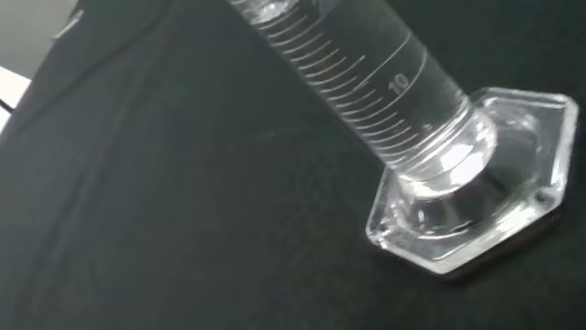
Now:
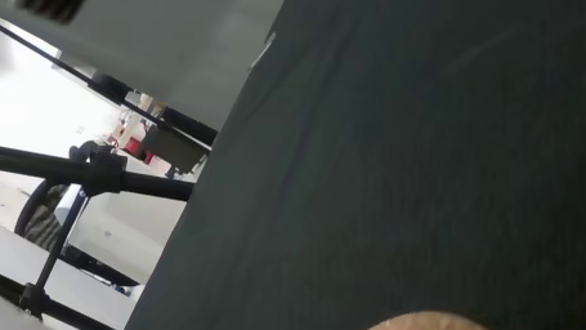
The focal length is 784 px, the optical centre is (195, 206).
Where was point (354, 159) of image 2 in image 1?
[167, 188]
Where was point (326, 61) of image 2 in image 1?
[140, 75]
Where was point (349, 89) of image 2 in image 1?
[163, 117]
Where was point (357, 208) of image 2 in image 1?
[168, 235]
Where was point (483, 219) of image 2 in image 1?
[268, 279]
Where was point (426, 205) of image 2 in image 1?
[227, 253]
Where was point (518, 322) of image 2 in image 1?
out of view
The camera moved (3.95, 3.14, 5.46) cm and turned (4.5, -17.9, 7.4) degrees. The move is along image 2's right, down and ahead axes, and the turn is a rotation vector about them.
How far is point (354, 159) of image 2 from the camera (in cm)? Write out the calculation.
In image 1: (167, 188)
Lens distortion: small
Corrected for the turn = (167, 188) rotated by (-4.5, 17.9, -7.4) degrees = (419, 238)
Parallax in y = 238 − 159 = 79 px
Pixels from centre = 238 − 206 = 32 px
Depth = (focal length × move down − pixels from centre × move ahead) ÷ parallax = (784 × 3.14 − 32 × 5.46) ÷ 79 = (2461.76 − 174.72) ÷ 79 = 2287.04 ÷ 79 = 28.9 cm
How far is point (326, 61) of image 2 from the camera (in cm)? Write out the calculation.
In image 1: (140, 75)
Lens distortion: small
Corrected for the turn = (140, 75) rotated by (-4.5, 17.9, -7.4) degrees = (375, 128)
Parallax in y = 128 − 61 = 67 px
Pixels from centre = 128 − 206 = -78 px
Depth = (focal length × move down − pixels from centre × move ahead) ÷ parallax = (784 × 3.14 − (-78) × 5.46) ÷ 67 = (2461.76 − (-425.88)) ÷ 67 = 2887.64 ÷ 67 = 43.1 cm
